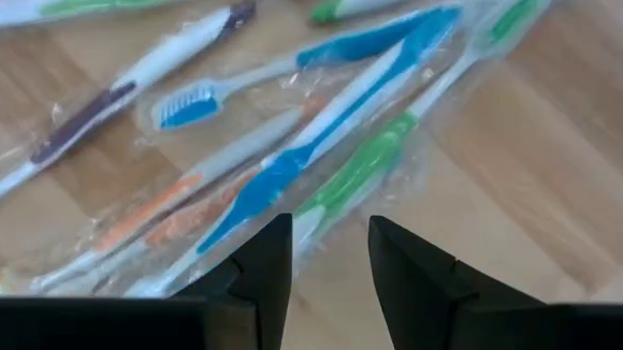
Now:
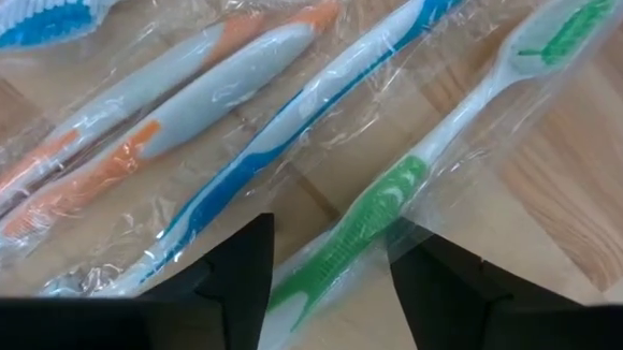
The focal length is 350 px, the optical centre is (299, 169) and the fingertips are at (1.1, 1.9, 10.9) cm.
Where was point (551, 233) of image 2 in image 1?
[541, 245]
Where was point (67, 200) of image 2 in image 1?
[195, 219]
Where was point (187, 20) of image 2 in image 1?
[279, 103]
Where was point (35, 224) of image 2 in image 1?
[171, 236]
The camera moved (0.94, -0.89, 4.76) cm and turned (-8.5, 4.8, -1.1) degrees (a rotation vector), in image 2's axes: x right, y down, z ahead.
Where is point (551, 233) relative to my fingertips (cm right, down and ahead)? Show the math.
Match in image 1: (541, 245)
Lens distortion: small
Without the rotation = (541, 245) rotated by (8.5, -4.8, 1.1) degrees = (495, 193)
Shift in x = 495 - 551 = -56 px
Pixels from centre = 495 - 299 = 196 px
Depth = (focal length * move right - pixels from centre * move ahead) / shift = (350 * 0.94 - 196 * 4.76) / (-56) = (329 - 932.96) / (-56) = -603.96 / (-56) = 10.8 cm
Right of the camera = (x - centre x) * depth / focal length = (551 - 299) * 10.8 / 350 = 7.8 cm
Down from the camera = (y - centre y) * depth / focal length = (233 - 169) * 10.8 / 350 = 2.0 cm
Offset = (right, down, depth) - fingertips = (7.8, 2.0, 10.8) - (1.1, 1.9, 10.9) = (6.7, 0.1, -0.1) cm
Would the fingertips close on that exact spot? no
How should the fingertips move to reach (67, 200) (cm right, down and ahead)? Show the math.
Match in image 1: (195, 219)
Lens distortion: small
Without the rotation = (195, 219) rotated by (8.5, -4.8, 1.1) degrees = (163, 165)
Shift in x = 163 - 67 = 96 px
Pixels from centre = 163 - 299 = -136 px
Depth = (focal length * move right - pixels from centre * move ahead) / shift = (350 * 0.94 - (-136) * 4.76) / 96 = (329 - (-647.36)) / 96 = 976.36 / 96 = 10.2 cm
Right of the camera = (x - centre x) * depth / focal length = (67 - 299) * 10.2 / 350 = -6.8 cm
Down from the camera = (y - centre y) * depth / focal length = (200 - 169) * 10.2 / 350 = 0.9 cm
Offset = (right, down, depth) - fingertips = (-6.8, 0.9, 10.2) - (1.1, 1.9, 10.9) = (-7.9, -1.0, -0.7) cm
Would the fingertips close on that exact spot? no
